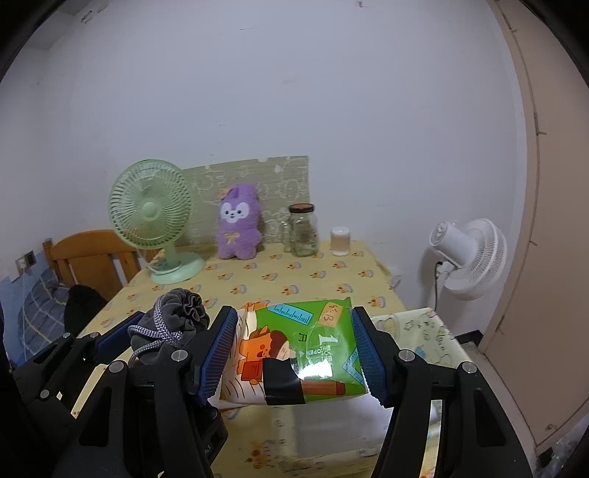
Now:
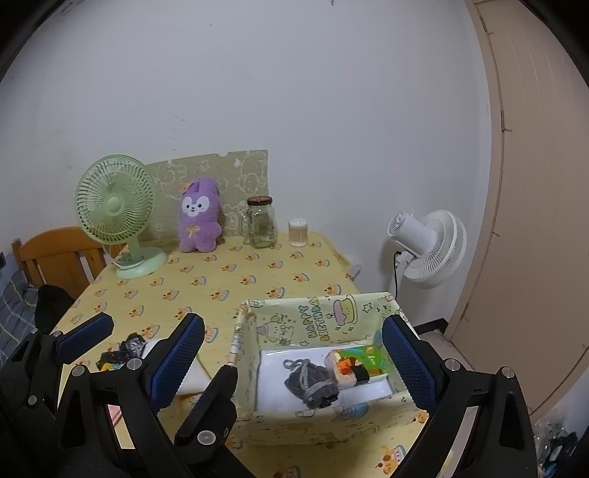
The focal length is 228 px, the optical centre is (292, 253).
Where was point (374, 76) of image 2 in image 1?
[411, 80]
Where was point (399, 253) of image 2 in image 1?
[441, 263]
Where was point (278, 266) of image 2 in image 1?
[320, 276]
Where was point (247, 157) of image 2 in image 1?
[287, 163]
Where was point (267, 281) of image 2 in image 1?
[309, 291]
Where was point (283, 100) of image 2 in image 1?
[322, 105]
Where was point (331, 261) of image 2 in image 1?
[374, 272]
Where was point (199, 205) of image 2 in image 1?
[238, 211]
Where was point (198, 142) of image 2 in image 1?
[236, 147]
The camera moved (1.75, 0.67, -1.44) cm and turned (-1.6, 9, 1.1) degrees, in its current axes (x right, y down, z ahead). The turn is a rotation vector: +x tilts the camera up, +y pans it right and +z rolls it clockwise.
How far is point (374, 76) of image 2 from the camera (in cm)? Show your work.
Same point in image 1: (411, 80)
Lens distortion: too large to triangulate
Estimated depth ≈ 56.3 cm
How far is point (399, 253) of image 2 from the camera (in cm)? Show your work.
Same point in image 1: (441, 263)
Lens distortion: too large to triangulate
Estimated depth ≈ 70.8 cm
